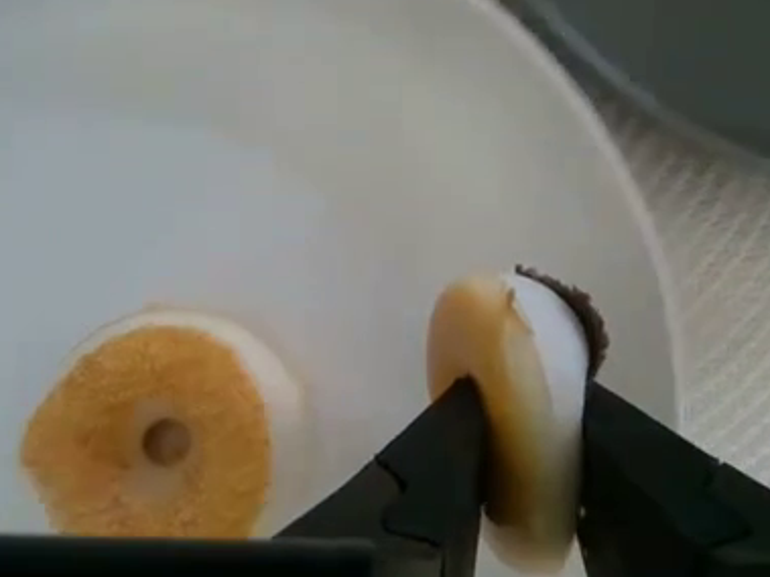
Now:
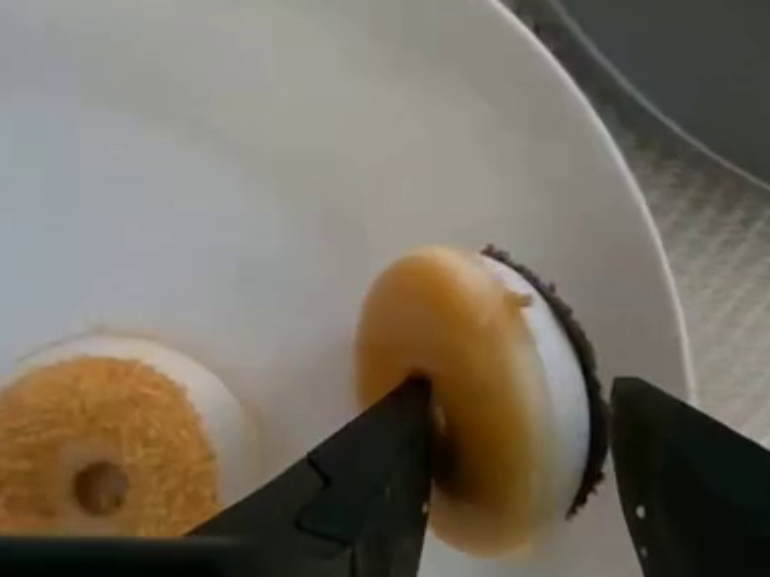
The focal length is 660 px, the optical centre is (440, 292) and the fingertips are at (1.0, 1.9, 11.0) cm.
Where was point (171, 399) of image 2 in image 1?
[226, 361]
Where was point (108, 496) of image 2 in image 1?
[171, 448]
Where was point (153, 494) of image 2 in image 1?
[215, 441]
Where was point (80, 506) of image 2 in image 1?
[148, 458]
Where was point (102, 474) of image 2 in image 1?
[166, 429]
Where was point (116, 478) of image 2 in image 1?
[178, 432]
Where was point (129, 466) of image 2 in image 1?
[191, 420]
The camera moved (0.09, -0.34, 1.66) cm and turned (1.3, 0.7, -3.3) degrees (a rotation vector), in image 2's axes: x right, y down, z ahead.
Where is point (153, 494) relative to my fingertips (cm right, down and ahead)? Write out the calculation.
Same point in image 1: (215, 441)
Lens distortion: small
Corrected for the turn = (215, 441) rotated by (-1.3, -0.7, 3.3) degrees = (196, 444)
Disparity in y = 444 − 494 = -50 px
Pixels from centre = 444 − 292 = 152 px
Depth = (focal length × move down − pixels from centre × move ahead) ÷ disparity = (660 × (-0.34) − 152 × 1.66) ÷ (-50) = (-224.4 − 252.32) ÷ (-50) = -476.72 ÷ (-50) = 9.5 cm
Right of the camera = (x − centre x) × depth ÷ focal length = (153 − 440) × 9.5 ÷ 660 = -4.1 cm
Down from the camera = (y − centre y) × depth ÷ focal length = (494 − 292) × 9.5 ÷ 660 = 2.9 cm
Offset = (right, down, depth) − fingertips = (-4.1, 2.9, 9.5) − (1.0, 1.9, 11.0) = (-5.1, 1.0, -1.5) cm
Between the fingers? no
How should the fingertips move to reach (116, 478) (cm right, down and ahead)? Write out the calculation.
Same point in image 1: (178, 432)
Lens distortion: small
Corrected for the turn = (178, 432) rotated by (-1.3, -0.7, 3.3) degrees = (159, 433)
Disparity in y = 433 − 478 = -45 px
Pixels from centre = 433 − 292 = 141 px
Depth = (focal length × move down − pixels from centre × move ahead) ÷ disparity = (660 × (-0.34) − 141 × 1.66) ÷ (-45) = (-224.4 − 234.06) ÷ (-45) = -458.46 ÷ (-45) = 10.2 cm
Right of the camera = (x − centre x) × depth ÷ focal length = (116 − 440) × 10.2 ÷ 660 = -5.0 cm
Down from the camera = (y − centre y) × depth ÷ focal length = (478 − 292) × 10.2 ÷ 660 = 2.9 cm
Offset = (right, down, depth) − fingertips = (-5.0, 2.9, 10.2) − (1.0, 1.9, 11.0) = (-6.0, 1.0, -0.8) cm
Between the fingers? no
